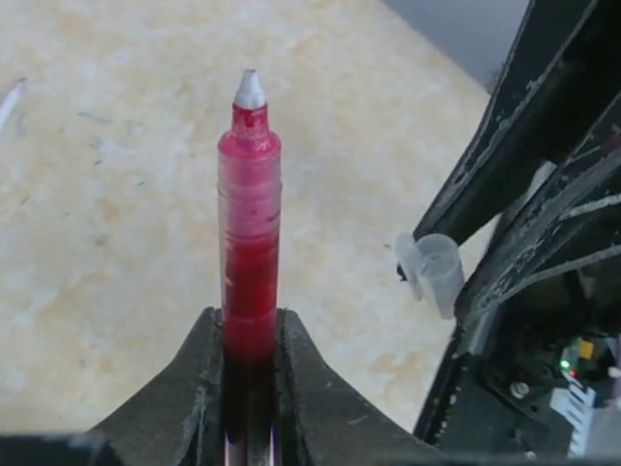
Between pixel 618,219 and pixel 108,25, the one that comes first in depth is pixel 618,219.
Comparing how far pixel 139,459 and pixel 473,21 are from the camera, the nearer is pixel 139,459.
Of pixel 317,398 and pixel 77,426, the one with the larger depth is pixel 77,426.
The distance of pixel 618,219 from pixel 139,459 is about 168 mm.
